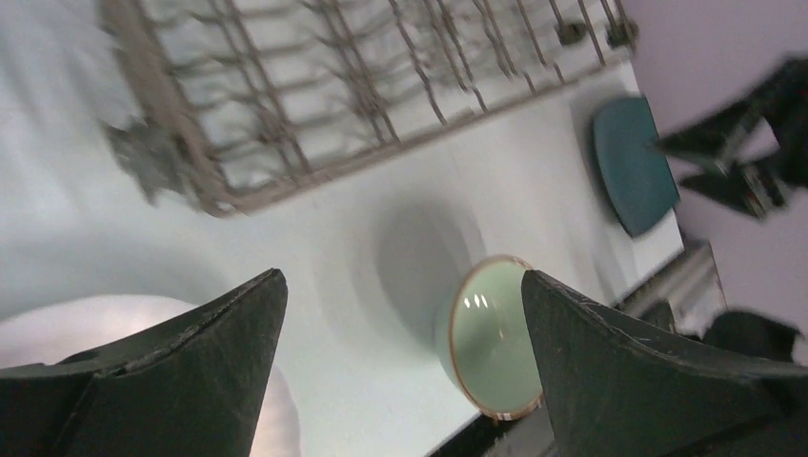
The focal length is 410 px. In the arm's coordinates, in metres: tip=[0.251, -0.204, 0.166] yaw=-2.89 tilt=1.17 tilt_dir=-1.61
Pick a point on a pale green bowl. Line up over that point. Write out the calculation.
Pale green bowl: at (480, 326)
Going straight down, the gripper lands at: (271, 293)
Error right in the image ≈ 0.176 m
Error up in the image ≈ -0.025 m
Image right, in the arm's axes = (cos(yaw), sin(yaw)) = (cos(-2.89), sin(-2.89)) = (-0.969, -0.249)
Image up, in the arm's axes = (-sin(yaw), cos(yaw)) = (0.249, -0.969)
Move = error right × image right + error up × image up = 0.176 × (-0.969, -0.249) + (-0.025) × (0.249, -0.969) = (-0.177, -0.020) m
New position = tip + move = (0.251, -0.204) + (-0.177, -0.020) = (0.074, -0.224) m
Distance to move = √((-0.177)² + (-0.020)²) = 0.178 m
Lined up before moving (within 0.02 m)? 0.178 ≥ 0.02, so no
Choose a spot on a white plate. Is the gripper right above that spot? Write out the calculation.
White plate: at (63, 328)
Going straight down, the gripper lands at: (271, 293)
Error right in the image ≈ -0.106 m
Error up in the image ≈ -0.019 m
Image right, in the arm's axes = (cos(yaw), sin(yaw)) = (cos(-2.89), sin(-2.89)) = (-0.969, -0.249)
Image up, in the arm's axes = (-sin(yaw), cos(yaw)) = (0.249, -0.969)
Move = error right × image right + error up × image up = -0.106 × (-0.969, -0.249) + (-0.019) × (0.249, -0.969) = (0.098, 0.045) m
New position = tip + move = (0.251, -0.204) + (0.098, 0.045) = (0.349, -0.159) m
Distance to move = √(0.098² + 0.045²) = 0.108 m
Lined up (within 0.02 m)? 0.108 ≥ 0.02, so no
